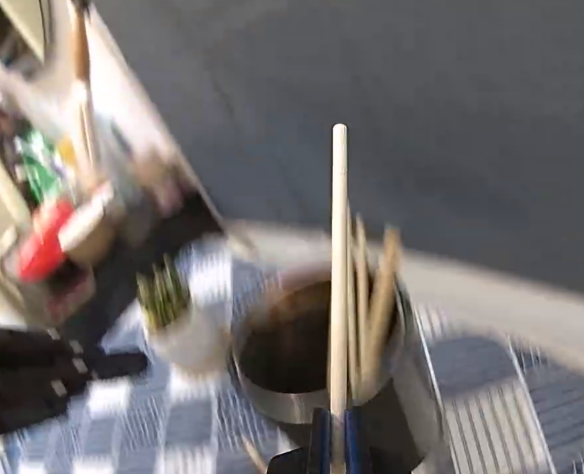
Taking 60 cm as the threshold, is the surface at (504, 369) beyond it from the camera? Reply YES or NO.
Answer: NO
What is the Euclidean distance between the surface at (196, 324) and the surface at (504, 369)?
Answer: ~32 cm
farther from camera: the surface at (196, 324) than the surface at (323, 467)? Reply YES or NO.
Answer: YES
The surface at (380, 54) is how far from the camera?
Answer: The camera is 30 cm from the surface at (380, 54).
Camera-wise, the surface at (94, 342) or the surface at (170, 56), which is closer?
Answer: The surface at (170, 56) is in front.
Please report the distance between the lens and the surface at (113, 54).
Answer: Maybe 56 cm.
